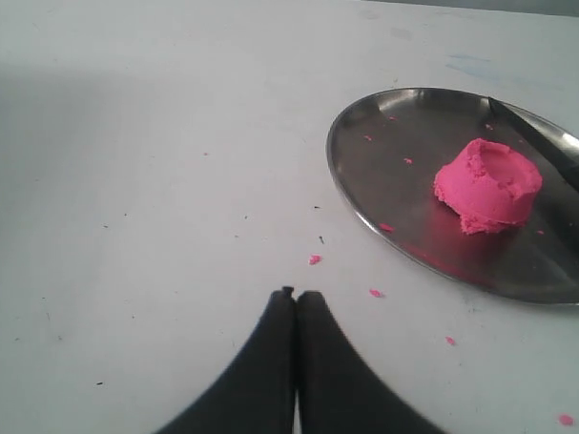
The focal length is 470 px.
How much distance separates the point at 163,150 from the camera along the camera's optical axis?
0.372 metres

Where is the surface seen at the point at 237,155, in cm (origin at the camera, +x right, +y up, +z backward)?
(-4.2, 5.0, -38.0)

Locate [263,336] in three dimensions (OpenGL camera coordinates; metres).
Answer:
(-0.005, -0.023, -0.093)

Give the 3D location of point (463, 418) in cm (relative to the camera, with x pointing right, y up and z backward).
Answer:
(8.8, -10.1, -24.3)

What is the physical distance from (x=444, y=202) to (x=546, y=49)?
0.426 metres

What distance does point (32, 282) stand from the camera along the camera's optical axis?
0.873ft

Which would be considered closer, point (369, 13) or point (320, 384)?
point (320, 384)

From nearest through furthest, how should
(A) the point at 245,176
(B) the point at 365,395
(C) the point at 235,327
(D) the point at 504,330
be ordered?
(B) the point at 365,395 < (C) the point at 235,327 < (D) the point at 504,330 < (A) the point at 245,176

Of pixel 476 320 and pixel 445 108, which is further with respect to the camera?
pixel 445 108

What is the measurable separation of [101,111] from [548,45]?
0.605 m

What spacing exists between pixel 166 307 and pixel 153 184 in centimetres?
10.9

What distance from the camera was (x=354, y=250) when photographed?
1.046 ft

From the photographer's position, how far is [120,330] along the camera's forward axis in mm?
252

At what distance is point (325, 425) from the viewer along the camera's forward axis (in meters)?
0.065

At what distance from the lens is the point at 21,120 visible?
1.225ft

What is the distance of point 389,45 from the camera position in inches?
23.21

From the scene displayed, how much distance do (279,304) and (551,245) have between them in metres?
0.311

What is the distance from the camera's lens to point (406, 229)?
1.116 ft

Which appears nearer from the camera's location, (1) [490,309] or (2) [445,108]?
(1) [490,309]

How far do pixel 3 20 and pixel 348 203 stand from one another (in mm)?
431

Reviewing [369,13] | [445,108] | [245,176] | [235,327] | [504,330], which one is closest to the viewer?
[235,327]

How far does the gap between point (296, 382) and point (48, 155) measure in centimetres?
31.9

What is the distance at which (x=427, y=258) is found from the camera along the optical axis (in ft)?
1.047
